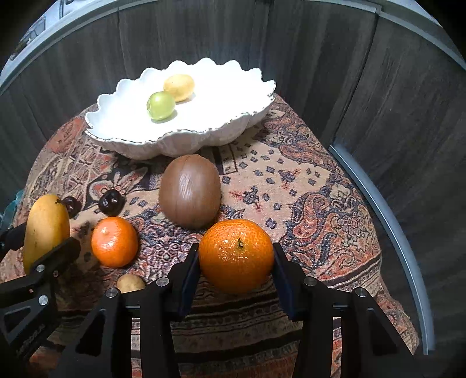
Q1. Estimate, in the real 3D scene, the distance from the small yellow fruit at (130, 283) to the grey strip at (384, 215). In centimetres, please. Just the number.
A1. 40.4

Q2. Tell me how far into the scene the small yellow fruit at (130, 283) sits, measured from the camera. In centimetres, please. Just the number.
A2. 11.2

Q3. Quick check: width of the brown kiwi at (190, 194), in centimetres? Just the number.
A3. 5.5

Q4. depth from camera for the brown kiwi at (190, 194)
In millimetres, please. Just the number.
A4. 138

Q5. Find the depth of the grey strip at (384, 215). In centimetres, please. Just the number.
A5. 26.2

